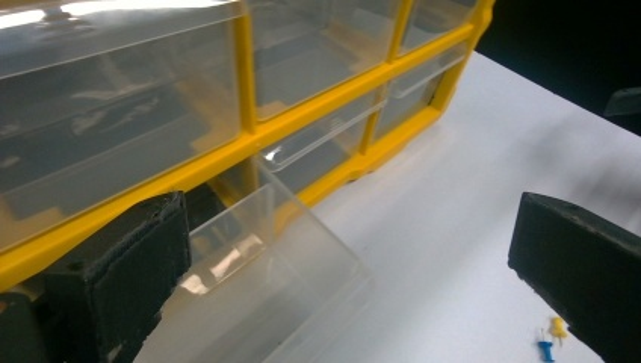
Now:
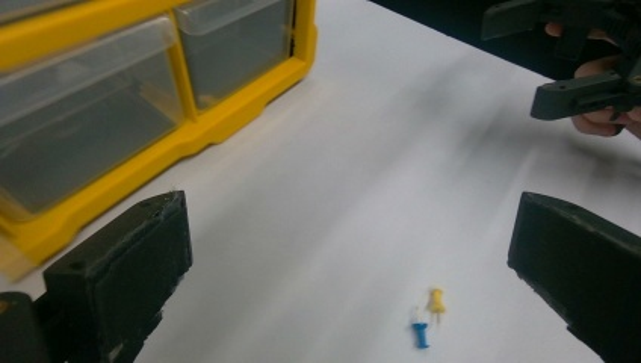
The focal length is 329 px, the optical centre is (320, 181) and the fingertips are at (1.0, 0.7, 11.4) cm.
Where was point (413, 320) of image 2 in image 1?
[539, 338]
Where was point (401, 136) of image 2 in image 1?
[517, 184]
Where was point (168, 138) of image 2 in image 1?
[342, 166]
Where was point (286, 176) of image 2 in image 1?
[426, 205]
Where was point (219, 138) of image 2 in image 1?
[374, 168]
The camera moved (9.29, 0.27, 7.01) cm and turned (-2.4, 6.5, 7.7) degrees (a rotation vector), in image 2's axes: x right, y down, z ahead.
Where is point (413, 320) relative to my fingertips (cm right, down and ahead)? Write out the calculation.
Match in image 1: (539, 338)
Lens distortion: small
With the camera's turn undone = (539, 338) rotated by (2.4, -6.5, -7.7) degrees = (502, 286)
Parallax in x = 502 - 413 = 89 px
Pixels from centre = 502 - 320 = 182 px
Depth = (focal length * move right - pixels from centre * move ahead) / parallax = (329 * 9.29 - 182 * 7.01) / 89 = (3056.41 - 1275.82) / 89 = 1780.59 / 89 = 20.0 cm
Right of the camera = (x - centre x) * depth / focal length = (413 - 320) * 20.0 / 329 = 5.7 cm
Down from the camera = (y - centre y) * depth / focal length = (320 - 181) * 20.0 / 329 = 8.4 cm
From the fingertips = (right, down, depth) - fingertips = (5.7, 8.4, 20.0) - (1.0, 0.7, 11.4) = (4.7, 7.7, 8.6) cm
Would the fingertips close on that exact spot? no
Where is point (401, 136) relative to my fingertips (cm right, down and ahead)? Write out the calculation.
Match in image 1: (517, 184)
Lens distortion: small
With the camera's turn undone = (517, 184) rotated by (2.4, -6.5, -7.7) degrees = (468, 148)
Parallax in x = 468 - 401 = 67 px
Pixels from centre = 468 - 320 = 148 px
Depth = (focal length * move right - pixels from centre * move ahead) / parallax = (329 * 9.29 - 148 * 7.01) / 67 = (3056.41 - 1037.48) / 67 = 2018.93 / 67 = 30.1 cm
Right of the camera = (x - centre x) * depth / focal length = (401 - 320) * 30.1 / 329 = 7.4 cm
Down from the camera = (y - centre y) * depth / focal length = (136 - 181) * 30.1 / 329 = -4.1 cm
From the fingertips = (right, down, depth) - fingertips = (7.4, -4.1, 30.1) - (1.0, 0.7, 11.4) = (6.4, -4.8, 18.7) cm
Would the fingertips close on that exact spot? no
